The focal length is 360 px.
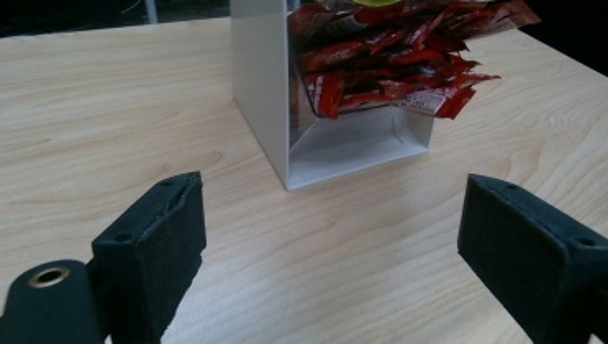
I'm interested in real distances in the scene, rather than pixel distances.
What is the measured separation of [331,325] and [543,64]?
18.53 inches

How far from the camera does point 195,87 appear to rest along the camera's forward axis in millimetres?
335

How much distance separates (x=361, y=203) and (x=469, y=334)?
4.15 inches

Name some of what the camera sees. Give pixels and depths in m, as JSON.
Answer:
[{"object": "red packets", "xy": [395, 58], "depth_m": 0.205}]

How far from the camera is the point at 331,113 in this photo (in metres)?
0.195

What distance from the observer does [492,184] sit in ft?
0.292

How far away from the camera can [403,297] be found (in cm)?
21.7

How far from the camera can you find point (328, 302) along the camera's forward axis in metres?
0.208

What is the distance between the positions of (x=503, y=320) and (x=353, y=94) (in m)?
0.163

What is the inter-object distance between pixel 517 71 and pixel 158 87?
428mm

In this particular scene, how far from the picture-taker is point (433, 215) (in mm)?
265

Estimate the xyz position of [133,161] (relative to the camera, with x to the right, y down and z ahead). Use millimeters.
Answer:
(-127, -8, 261)

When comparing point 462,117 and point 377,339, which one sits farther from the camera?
point 462,117

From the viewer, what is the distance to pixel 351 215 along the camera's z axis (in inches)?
10.02

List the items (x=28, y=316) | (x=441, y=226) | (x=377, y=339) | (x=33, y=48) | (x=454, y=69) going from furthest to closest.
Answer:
(x=33, y=48), (x=441, y=226), (x=454, y=69), (x=377, y=339), (x=28, y=316)

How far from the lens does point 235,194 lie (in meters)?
0.253

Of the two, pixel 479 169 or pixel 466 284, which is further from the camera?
pixel 479 169

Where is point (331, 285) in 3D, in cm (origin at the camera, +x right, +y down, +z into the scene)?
(1.7, 6.9, 21.5)
